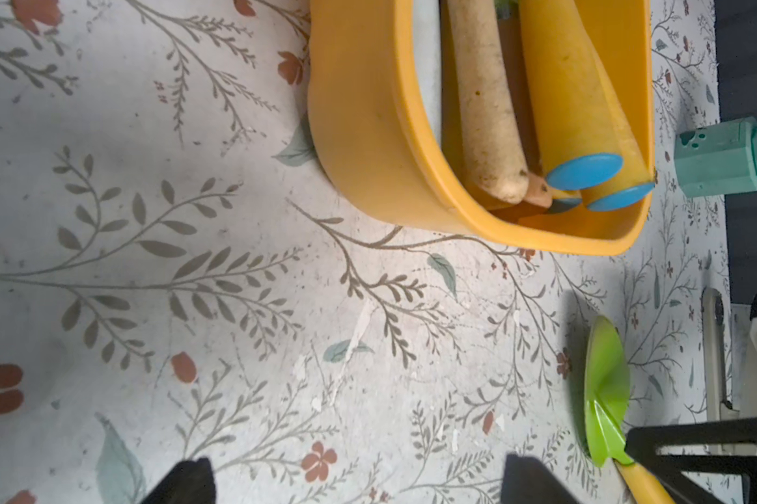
The fingertips would draw level with the storage box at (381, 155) after a forward move of 6.2 cm.
Centering the tool tip on the storage box calls for a sideways translation of 0.9 cm right.
In the camera picture, the vertical way to aim at the storage box is up.
